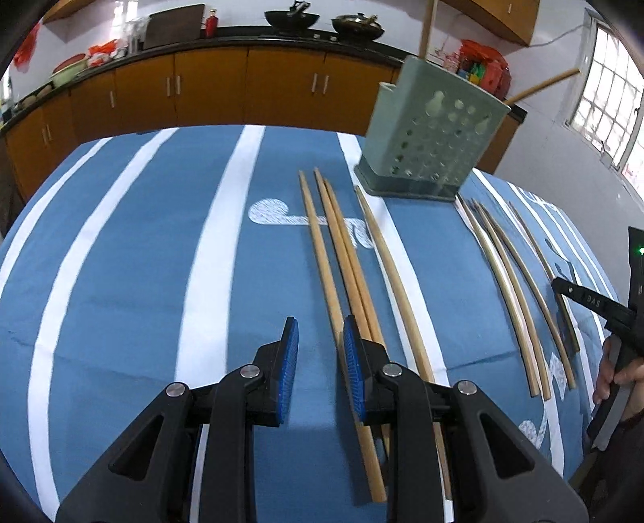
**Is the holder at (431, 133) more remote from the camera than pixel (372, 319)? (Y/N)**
Y

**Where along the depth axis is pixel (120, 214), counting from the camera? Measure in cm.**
That's 16.4 centimetres.

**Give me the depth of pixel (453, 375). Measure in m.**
It's 0.131 metres away.

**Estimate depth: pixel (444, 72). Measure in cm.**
Pixel (444, 72) sits about 13.5 centimetres away.

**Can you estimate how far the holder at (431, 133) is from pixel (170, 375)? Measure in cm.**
Just about 26.6 centimetres.

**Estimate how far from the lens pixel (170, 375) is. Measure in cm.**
Its depth is about 10.3 centimetres.

